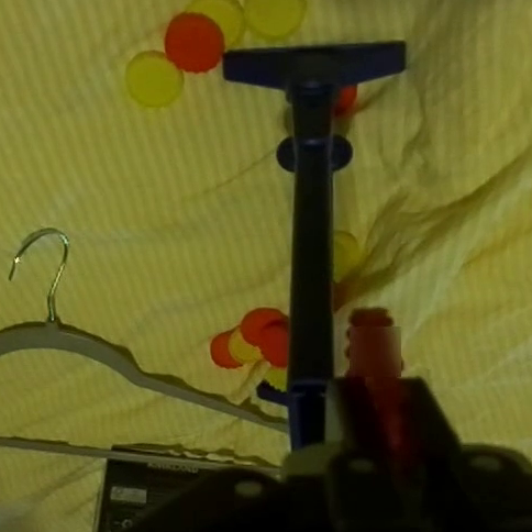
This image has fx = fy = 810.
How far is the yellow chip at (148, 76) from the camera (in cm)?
43.9
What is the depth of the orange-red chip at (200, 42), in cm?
43.9
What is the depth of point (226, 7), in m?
0.418
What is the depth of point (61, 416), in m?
0.638
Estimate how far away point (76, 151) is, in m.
0.474
